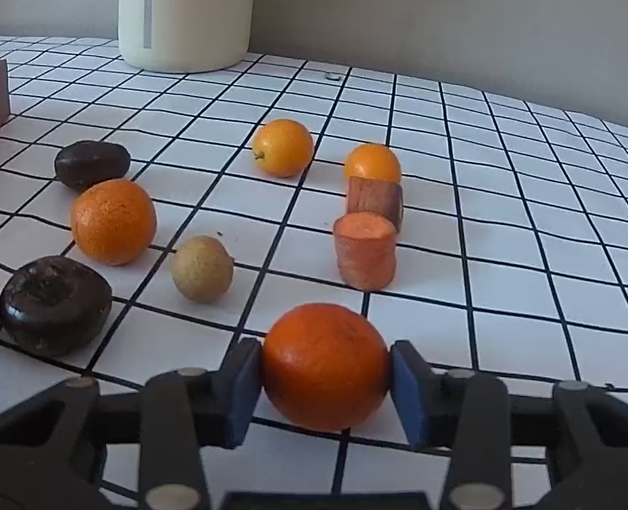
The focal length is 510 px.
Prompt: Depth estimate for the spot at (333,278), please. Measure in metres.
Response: Around 0.234 m

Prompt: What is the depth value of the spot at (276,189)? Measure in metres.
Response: Around 0.294 m

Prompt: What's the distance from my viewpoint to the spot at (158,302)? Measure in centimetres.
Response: Around 20.7 cm

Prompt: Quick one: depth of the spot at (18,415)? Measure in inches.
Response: Around 2.9 in

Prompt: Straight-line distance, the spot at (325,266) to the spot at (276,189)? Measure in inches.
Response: Around 2.9 in

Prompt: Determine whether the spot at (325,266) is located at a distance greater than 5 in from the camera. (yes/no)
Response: Yes

